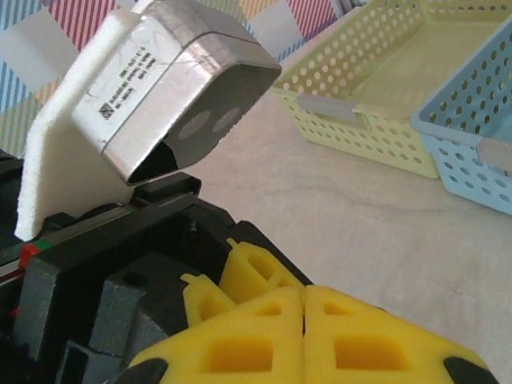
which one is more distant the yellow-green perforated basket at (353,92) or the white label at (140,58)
The farther one is the yellow-green perforated basket.
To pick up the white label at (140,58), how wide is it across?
Best guess: 12 mm.
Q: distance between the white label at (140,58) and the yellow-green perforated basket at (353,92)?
Close to 477 mm.
